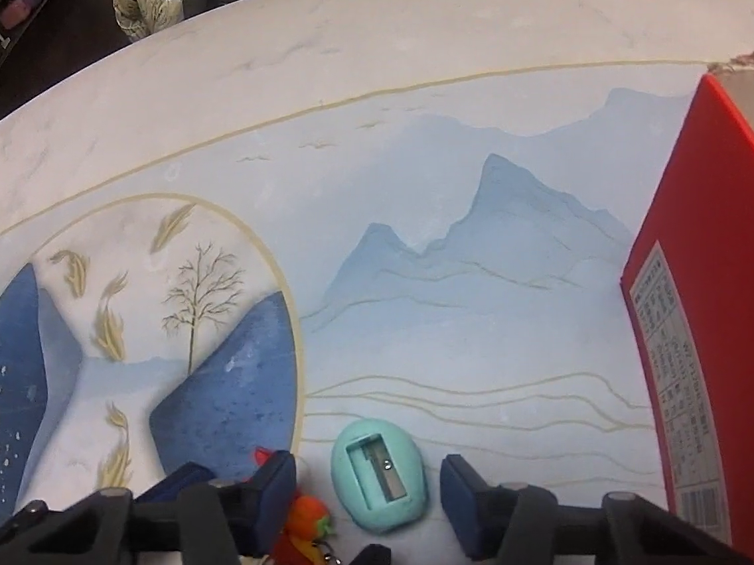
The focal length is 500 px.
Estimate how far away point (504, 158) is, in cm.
22.1
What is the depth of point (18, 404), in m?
0.229
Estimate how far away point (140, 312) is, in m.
0.231
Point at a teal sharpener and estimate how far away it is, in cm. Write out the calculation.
Pixel: (378, 469)
Opposite edges: (367, 420), (389, 530)
Span in pixels = √((389 − 367)² + (530 − 420)²) = 112 px
True span ≈ 3.9 cm
Depth = focal length × true span ÷ span in pixels = 500 × 3.9 ÷ 112 = 17.4 cm
